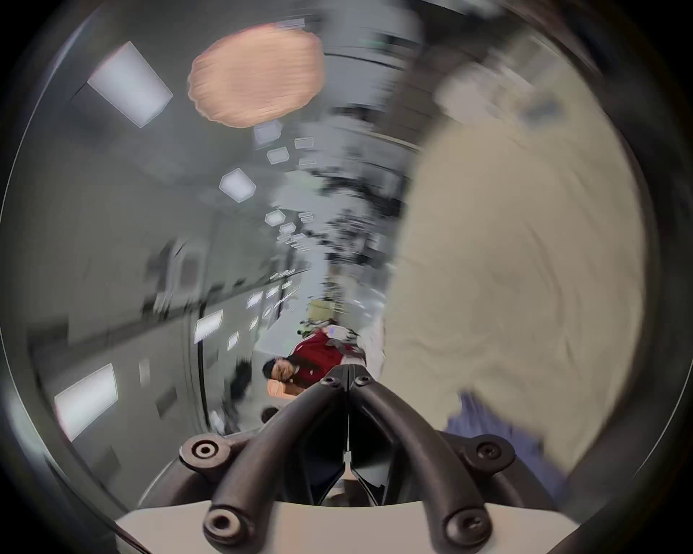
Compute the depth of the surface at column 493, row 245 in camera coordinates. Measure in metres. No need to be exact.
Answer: It's 0.4 metres away.
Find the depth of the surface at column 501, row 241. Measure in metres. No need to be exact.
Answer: Looks like 0.4 metres.
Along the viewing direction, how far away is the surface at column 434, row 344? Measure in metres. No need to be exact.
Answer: Estimated at 0.6 metres.
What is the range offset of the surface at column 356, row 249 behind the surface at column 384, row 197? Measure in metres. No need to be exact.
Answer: 1.7 metres, approximately.
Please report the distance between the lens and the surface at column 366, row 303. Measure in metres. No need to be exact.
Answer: It's about 4.3 metres away.
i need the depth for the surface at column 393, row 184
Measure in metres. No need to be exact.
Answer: 2.6 metres.
